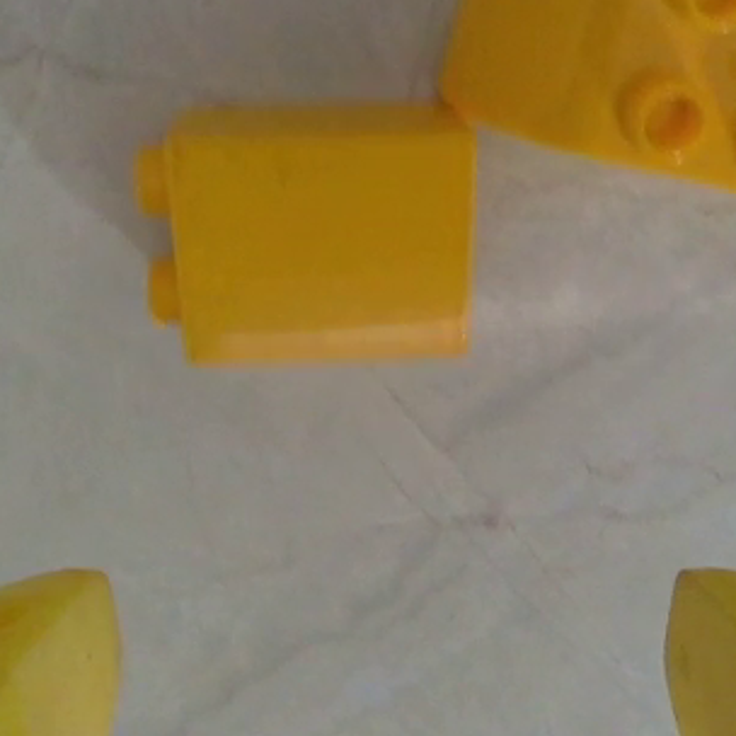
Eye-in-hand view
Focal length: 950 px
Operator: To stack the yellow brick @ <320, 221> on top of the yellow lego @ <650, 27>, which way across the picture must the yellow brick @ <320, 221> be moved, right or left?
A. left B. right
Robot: B
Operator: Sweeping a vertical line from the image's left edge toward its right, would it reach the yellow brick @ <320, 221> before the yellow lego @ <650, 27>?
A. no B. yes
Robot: B
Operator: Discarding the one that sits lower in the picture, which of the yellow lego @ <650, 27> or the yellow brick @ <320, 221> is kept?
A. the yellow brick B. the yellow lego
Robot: B
